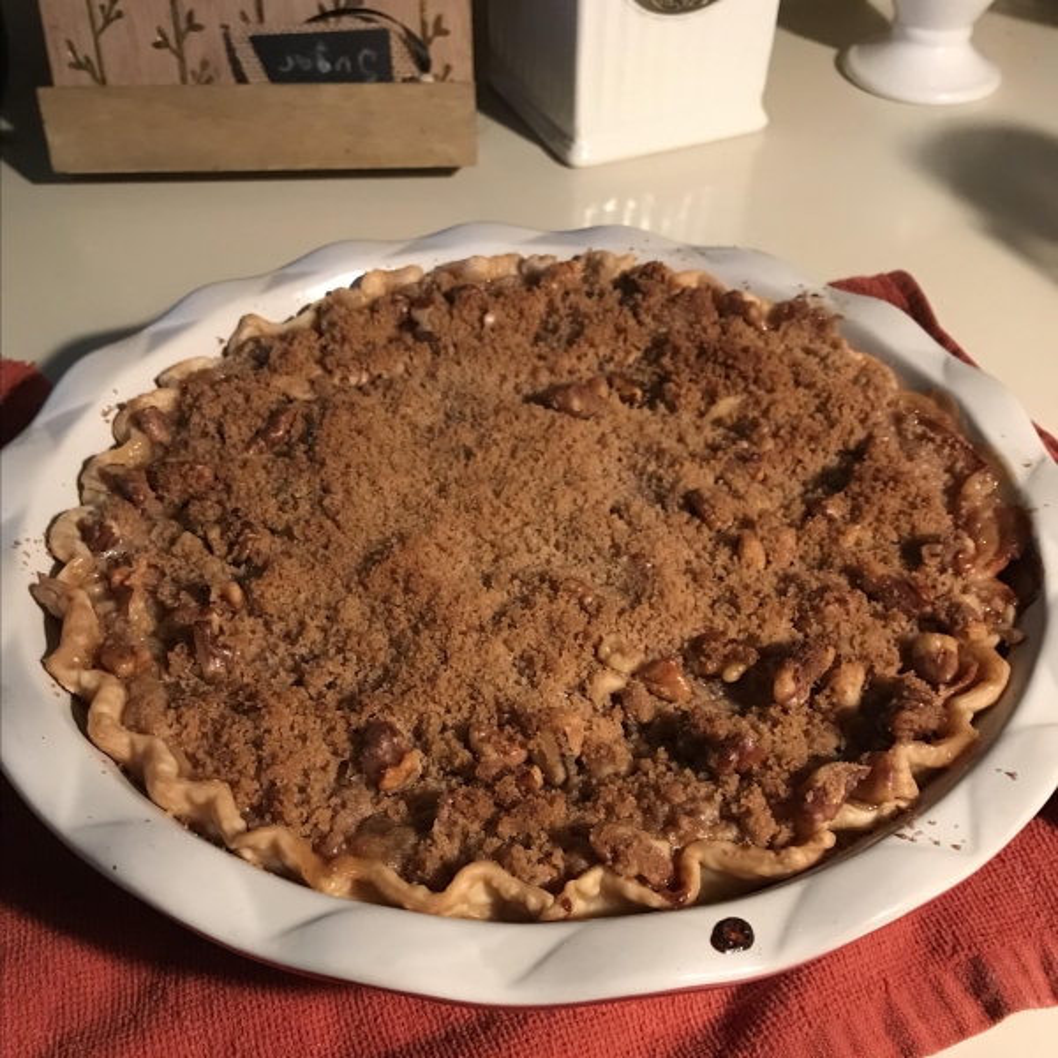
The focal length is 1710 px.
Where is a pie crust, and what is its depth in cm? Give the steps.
Pixel: (485, 875)
Edges: (34, 593), (972, 741)
Apparent size = √((972 − 34)² + (741 − 593)²) = 950 px
Physical size ≈ 21.6 cm
Depth = focal length × physical size ÷ apparent size = 1710 × 21.6 ÷ 950 = 38.9 cm
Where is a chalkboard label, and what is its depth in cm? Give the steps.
Pixel: (325, 57)
Edges: (256, 53), (392, 57)
Apparent size = √((392 − 256)² + (57 − 53)²) = 136 px
Physical size ≈ 4.9 cm
Depth = focal length × physical size ÷ apparent size = 1710 × 4.9 ÷ 136 = 61.6 cm
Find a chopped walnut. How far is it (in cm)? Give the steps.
Pixel: (827, 794)
Edges: (799, 827), (854, 764)
Apparent size = √((854 − 799)² + (827 − 764)²) = 84 px
Physical size ≈ 1.9 cm
Depth = focal length × physical size ÷ apparent size = 1710 × 1.9 ÷ 84 = 38.7 cm
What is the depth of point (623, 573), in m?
0.44
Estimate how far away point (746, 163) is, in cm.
68.5
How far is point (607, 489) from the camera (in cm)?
46.1
